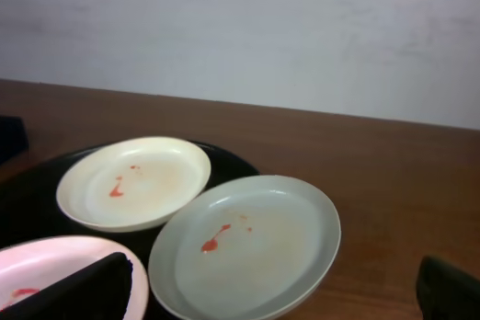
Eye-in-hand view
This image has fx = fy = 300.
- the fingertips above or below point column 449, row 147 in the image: Below
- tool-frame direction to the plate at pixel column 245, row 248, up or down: Down
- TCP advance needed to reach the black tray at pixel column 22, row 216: 21.9 centimetres
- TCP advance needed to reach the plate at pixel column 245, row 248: 16.6 centimetres
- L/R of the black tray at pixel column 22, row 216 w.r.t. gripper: Left
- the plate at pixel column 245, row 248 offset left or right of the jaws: Left: 2.9 centimetres
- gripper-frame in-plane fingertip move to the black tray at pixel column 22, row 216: Left: 30.0 centimetres, down: 13.7 centimetres
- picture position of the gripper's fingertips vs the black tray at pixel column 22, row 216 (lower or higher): Lower
